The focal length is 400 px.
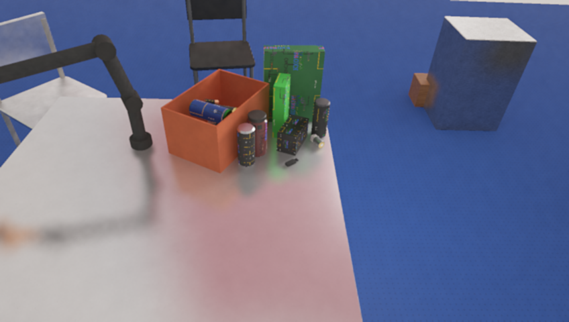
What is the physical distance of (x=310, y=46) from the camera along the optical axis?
4.319 feet

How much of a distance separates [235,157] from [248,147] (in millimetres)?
93

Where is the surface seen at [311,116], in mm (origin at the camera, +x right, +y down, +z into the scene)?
(96, -162, 1439)

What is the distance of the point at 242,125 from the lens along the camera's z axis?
3.865 ft

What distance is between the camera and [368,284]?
1.908 m

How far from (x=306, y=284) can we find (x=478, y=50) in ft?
7.527

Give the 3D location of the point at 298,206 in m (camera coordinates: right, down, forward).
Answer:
(0.039, 0.127, 1.115)

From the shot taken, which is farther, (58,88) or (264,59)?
(58,88)

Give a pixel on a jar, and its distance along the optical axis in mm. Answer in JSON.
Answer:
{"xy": [260, 130], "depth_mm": 1209}

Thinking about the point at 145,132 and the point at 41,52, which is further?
the point at 41,52

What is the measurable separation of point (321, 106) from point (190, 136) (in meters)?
0.426

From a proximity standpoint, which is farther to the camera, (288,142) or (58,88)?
(58,88)

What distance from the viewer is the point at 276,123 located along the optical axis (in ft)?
4.363

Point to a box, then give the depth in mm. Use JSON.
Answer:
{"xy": [292, 134], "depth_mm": 1257}

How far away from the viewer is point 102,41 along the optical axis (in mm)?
1042

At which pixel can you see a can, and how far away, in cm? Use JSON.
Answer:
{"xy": [245, 144], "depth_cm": 117.9}

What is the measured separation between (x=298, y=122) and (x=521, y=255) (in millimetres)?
1556

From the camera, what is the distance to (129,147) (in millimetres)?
1292

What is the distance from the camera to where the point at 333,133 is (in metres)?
2.886

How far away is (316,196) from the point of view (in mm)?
1150
